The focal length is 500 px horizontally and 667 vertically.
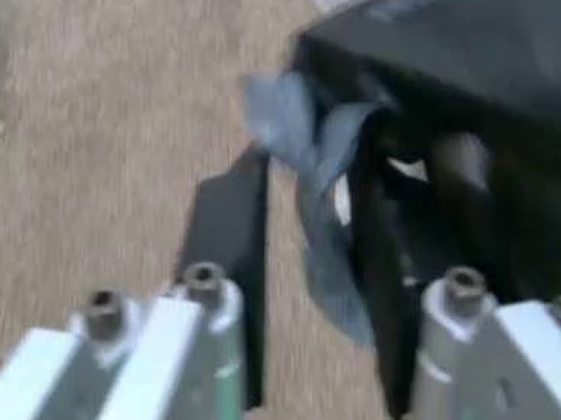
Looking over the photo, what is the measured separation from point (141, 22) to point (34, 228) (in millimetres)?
148

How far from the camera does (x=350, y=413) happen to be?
35.3cm

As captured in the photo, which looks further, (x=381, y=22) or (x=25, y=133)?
(x=25, y=133)

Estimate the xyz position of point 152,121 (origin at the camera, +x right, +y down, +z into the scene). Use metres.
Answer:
(-0.099, -0.052, 0.379)

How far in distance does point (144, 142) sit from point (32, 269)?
4.03 inches

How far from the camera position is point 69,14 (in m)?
0.39

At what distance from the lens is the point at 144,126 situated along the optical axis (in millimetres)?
376

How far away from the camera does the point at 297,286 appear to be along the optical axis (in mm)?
366

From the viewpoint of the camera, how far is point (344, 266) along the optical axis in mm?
121

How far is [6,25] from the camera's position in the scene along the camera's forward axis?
37.4 cm

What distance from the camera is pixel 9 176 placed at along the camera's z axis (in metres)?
0.35

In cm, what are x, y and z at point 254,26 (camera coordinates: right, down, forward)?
(-2.2, -11.8, 41.7)

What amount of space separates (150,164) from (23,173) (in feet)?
0.29

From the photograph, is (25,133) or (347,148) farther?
(25,133)

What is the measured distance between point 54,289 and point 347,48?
28.8 cm

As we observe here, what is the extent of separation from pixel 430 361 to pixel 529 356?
2.1 cm

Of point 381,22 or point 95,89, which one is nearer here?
point 381,22

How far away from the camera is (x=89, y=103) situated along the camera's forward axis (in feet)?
1.22

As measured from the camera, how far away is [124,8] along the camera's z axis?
39.6cm

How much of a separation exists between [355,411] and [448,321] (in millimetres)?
287

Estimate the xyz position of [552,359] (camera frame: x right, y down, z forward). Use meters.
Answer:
(0.037, 0.015, 0.068)
